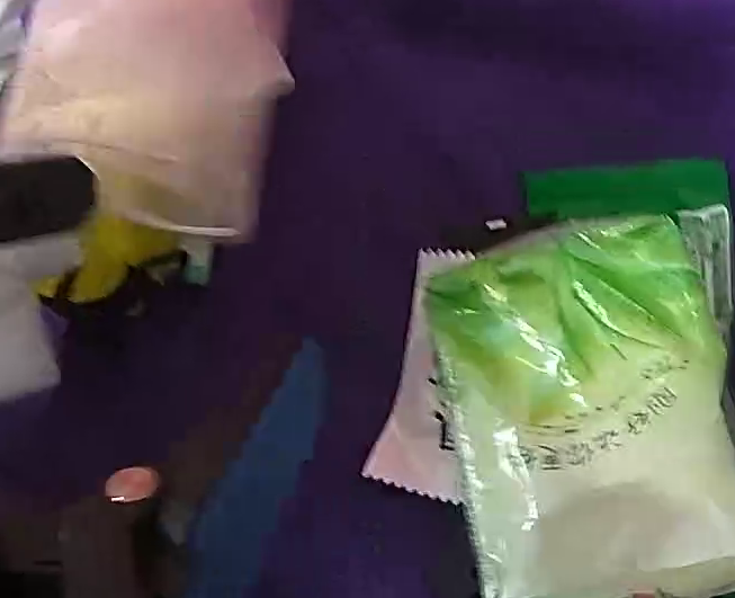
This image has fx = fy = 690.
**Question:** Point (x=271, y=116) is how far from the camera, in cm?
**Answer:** 22.9 cm

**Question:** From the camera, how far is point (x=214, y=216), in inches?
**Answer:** 8.0 in

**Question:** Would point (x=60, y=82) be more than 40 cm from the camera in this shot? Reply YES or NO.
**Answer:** NO

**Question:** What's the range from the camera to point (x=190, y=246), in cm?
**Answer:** 20.4 cm

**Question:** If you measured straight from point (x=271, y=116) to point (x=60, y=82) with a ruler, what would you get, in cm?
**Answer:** 7.4 cm

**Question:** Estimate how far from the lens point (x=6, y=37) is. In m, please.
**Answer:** 0.301 m

